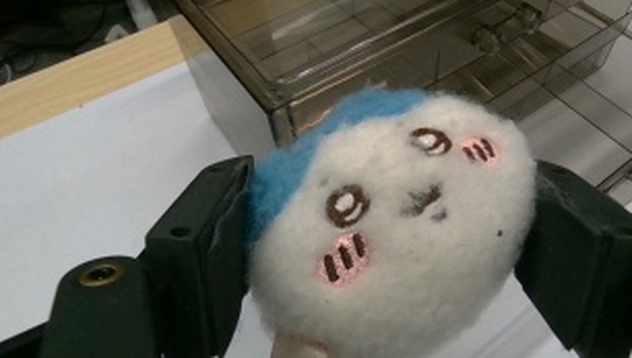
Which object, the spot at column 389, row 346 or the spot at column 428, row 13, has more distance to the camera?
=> The spot at column 428, row 13
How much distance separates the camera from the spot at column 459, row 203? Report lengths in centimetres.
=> Approx. 8.0 centimetres
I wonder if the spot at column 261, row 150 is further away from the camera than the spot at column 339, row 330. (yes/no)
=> Yes
